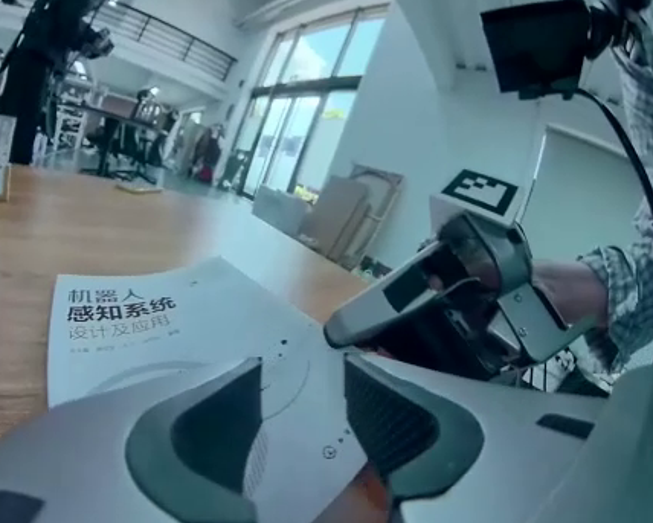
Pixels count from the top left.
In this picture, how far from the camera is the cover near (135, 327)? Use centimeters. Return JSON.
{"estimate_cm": 15.4}
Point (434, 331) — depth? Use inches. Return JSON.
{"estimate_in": 6.1}
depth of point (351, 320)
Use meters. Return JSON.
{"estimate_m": 0.158}
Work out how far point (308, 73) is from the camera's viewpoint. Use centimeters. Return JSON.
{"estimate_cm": 357.8}
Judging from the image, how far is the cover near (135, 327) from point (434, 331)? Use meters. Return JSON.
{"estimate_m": 0.233}
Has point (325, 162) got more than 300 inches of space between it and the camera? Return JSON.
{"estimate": false}
